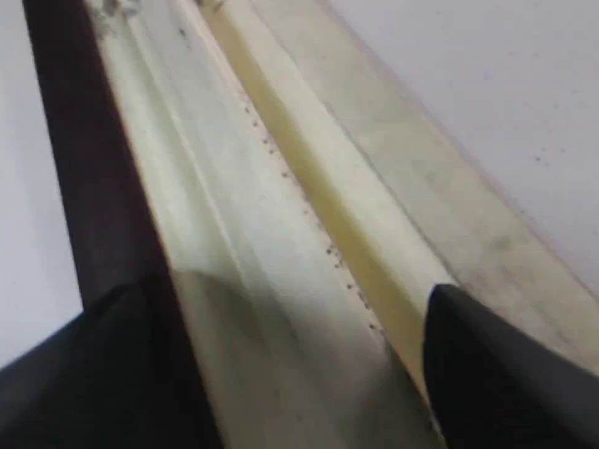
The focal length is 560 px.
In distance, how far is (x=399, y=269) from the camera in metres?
0.138

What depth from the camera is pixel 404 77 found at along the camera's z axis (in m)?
0.150

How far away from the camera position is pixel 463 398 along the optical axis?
10.3cm

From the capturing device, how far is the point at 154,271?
0.430 ft

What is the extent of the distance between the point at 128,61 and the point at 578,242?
12.1 cm

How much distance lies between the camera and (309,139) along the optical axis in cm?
14.3

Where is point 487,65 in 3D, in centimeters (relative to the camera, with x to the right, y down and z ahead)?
(5.1, -4.3, 15.2)

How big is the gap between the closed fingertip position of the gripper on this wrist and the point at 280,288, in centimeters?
0.9

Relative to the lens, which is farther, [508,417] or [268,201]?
[268,201]

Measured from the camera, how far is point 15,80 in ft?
0.481

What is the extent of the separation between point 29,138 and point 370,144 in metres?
0.089

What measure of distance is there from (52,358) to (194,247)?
4.8cm

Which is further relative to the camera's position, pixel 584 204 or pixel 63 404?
pixel 584 204

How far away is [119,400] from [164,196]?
4.7 centimetres

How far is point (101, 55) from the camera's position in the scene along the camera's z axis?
138 mm

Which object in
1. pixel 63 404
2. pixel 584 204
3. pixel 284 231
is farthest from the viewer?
pixel 584 204

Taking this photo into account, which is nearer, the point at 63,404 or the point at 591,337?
the point at 63,404

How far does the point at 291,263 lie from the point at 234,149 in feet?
0.095

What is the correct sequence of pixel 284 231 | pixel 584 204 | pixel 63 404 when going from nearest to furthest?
1. pixel 63 404
2. pixel 284 231
3. pixel 584 204

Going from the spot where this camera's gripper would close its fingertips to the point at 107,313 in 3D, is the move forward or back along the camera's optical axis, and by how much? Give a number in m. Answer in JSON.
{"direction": "back", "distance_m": 0.022}

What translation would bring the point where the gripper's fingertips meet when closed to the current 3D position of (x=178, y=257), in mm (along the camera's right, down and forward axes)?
(-25, -15, 7)

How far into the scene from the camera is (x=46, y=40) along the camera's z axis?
0.145 m

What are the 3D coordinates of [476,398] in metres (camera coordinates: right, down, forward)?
(0.029, 0.029, 0.097)

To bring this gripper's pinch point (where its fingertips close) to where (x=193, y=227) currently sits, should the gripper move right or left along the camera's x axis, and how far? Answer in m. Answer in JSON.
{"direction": "left", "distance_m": 0.022}

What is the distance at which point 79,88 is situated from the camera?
0.140 meters

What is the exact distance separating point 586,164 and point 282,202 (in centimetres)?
8.3

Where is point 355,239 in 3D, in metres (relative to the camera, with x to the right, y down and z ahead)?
(0.014, 0.004, 0.139)
